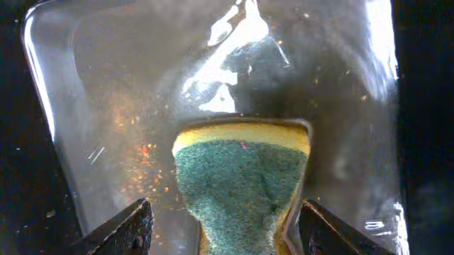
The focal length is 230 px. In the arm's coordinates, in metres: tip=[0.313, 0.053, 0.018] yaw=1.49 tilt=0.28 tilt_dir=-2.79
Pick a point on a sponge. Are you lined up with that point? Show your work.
Sponge: at (241, 176)
Spot straight below the gripper: (224, 210)
Gap right in the image ≈ 0.007 m
Gap up in the image ≈ 0.016 m
Image right, in the arm's axes = (cos(yaw), sin(yaw)) = (cos(1.49), sin(1.49)) = (0.081, 0.997)
Image up, in the arm's axes = (-sin(yaw), cos(yaw)) = (-0.997, 0.081)
Move = gap right · image right + gap up · image up = 0.007 · (0.081, 0.997) + 0.016 · (-0.997, 0.081) = (-0.015, 0.008) m
Goal = tip + move = (0.313, 0.053) + (-0.015, 0.008) = (0.298, 0.061) m
Length of the move = √((-0.015)² + 0.008²) = 0.017 m
Lined up (within 0.02 m)? 0.017 < 0.02, so yes
